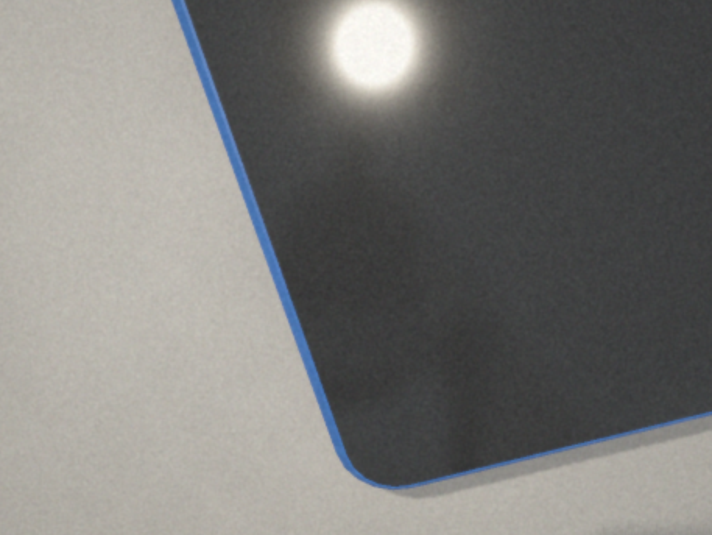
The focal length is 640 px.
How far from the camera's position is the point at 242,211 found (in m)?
0.100

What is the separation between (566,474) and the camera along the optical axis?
4.50 inches

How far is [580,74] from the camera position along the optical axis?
0.278 ft

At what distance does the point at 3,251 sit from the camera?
10.3 centimetres

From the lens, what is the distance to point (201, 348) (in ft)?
0.353

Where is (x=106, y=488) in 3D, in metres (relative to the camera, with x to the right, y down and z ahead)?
(-0.046, 0.040, 0.117)

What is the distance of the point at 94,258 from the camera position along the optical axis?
0.103m

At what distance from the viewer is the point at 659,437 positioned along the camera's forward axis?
4.40 inches

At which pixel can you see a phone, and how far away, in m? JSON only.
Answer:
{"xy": [494, 158], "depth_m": 0.088}

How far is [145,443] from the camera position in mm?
114

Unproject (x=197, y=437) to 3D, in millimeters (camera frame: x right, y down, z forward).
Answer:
(-28, 30, 113)
